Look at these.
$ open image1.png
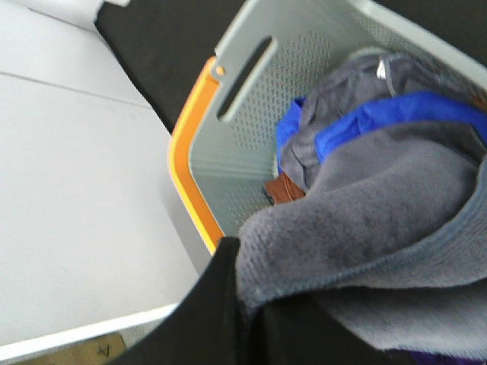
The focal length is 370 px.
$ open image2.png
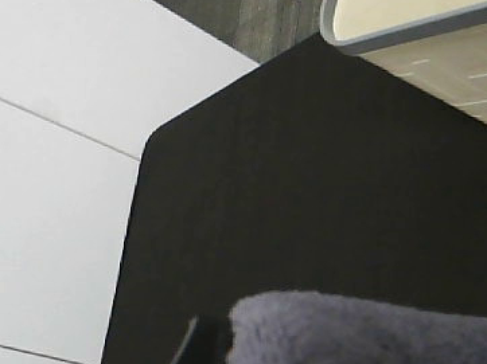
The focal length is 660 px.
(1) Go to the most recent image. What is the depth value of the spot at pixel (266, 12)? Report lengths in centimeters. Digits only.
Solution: 240.7
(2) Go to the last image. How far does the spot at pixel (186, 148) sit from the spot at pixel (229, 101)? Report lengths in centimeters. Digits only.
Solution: 12.0
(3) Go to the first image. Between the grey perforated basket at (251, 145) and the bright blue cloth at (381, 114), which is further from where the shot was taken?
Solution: grey perforated basket
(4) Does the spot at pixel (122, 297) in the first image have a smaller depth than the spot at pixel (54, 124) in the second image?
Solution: yes
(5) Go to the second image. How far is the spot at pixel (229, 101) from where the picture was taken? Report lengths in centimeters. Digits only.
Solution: 106.0
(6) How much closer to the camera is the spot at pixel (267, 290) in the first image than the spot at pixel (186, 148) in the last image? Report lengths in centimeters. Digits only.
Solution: 103.6
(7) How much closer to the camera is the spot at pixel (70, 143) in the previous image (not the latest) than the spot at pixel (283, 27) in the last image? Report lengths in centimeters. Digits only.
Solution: 172.5
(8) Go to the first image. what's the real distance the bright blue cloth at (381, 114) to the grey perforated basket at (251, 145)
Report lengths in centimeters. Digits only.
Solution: 18.1
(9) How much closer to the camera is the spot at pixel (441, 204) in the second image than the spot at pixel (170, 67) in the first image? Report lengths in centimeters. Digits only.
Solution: 10.3
